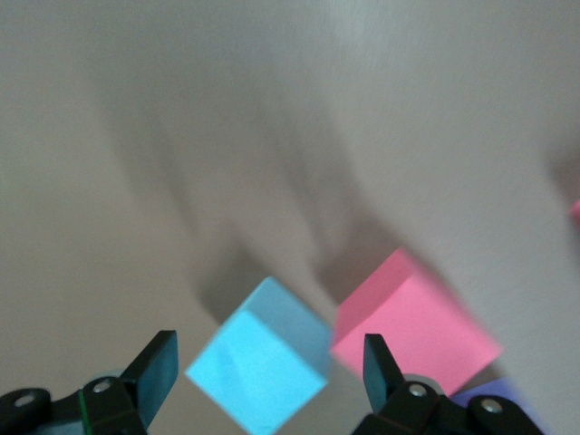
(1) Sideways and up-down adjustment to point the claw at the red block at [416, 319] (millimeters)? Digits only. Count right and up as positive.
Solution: 72, 12
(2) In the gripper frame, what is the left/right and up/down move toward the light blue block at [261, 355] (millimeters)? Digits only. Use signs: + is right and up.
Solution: -7, -15
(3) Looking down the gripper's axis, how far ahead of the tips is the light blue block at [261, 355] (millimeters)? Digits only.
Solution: 30
